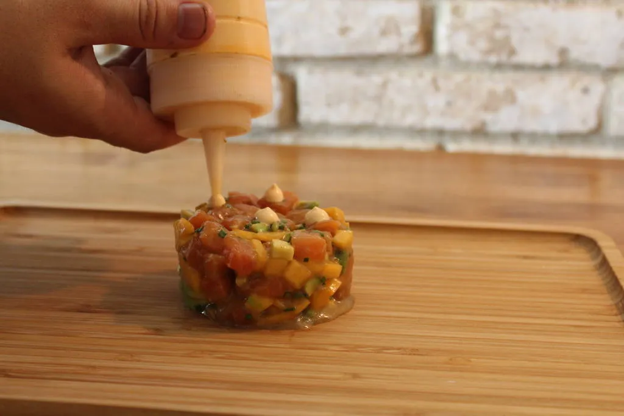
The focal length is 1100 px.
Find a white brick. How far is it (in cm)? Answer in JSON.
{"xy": [451, 100], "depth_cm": 76.7}
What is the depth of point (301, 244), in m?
0.417
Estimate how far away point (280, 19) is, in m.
0.766
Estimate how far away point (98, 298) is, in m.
0.439
